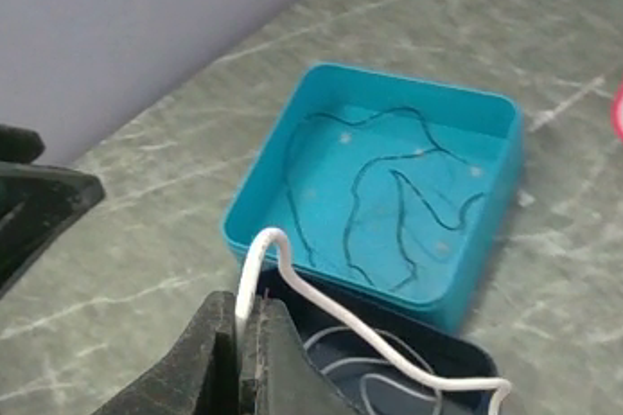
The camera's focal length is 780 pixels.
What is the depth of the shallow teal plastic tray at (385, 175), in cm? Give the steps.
Actual span ≈ 19.7 cm
Edge pixels: (268, 139), (499, 222)
Span in pixels = √((499 - 268)² + (222 - 139)²) = 245 px
Depth = focal length · actual span / span in pixels = 780 · 19.7 / 245 = 62.7 cm
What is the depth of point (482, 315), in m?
0.563
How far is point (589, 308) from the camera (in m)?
0.545
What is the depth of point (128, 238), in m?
0.689
